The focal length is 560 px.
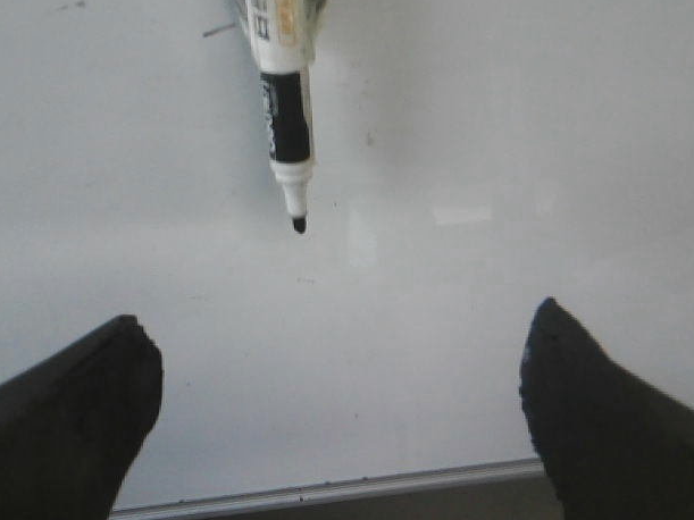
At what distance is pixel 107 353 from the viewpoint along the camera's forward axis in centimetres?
9.5

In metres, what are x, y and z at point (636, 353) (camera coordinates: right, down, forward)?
(0.147, 0.047, 0.291)

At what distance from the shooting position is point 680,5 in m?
0.18

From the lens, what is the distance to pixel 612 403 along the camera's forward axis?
87 mm

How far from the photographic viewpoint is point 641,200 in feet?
0.75

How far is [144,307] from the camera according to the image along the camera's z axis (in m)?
0.24

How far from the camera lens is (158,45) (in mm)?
176

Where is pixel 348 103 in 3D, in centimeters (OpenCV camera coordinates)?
(0.0, -5.4, 19.3)

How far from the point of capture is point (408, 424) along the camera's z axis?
30.8 centimetres

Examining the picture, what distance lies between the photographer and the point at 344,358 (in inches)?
10.68

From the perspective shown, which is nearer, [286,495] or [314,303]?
[314,303]

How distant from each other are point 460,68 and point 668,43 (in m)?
0.07

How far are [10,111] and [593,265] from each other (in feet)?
0.77

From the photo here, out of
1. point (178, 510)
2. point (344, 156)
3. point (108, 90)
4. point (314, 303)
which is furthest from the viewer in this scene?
point (178, 510)

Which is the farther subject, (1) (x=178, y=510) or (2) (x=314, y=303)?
(1) (x=178, y=510)

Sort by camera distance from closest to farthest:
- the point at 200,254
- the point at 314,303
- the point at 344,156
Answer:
1. the point at 344,156
2. the point at 200,254
3. the point at 314,303

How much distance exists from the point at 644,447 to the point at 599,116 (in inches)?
6.16

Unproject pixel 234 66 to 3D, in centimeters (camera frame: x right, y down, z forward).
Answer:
(-3.7, -6.4, 18.2)

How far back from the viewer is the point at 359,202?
0.715ft

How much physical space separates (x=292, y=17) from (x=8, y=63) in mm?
96

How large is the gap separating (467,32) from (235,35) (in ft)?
0.25

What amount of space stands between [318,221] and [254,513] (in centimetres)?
21.0

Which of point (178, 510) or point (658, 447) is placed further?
point (178, 510)
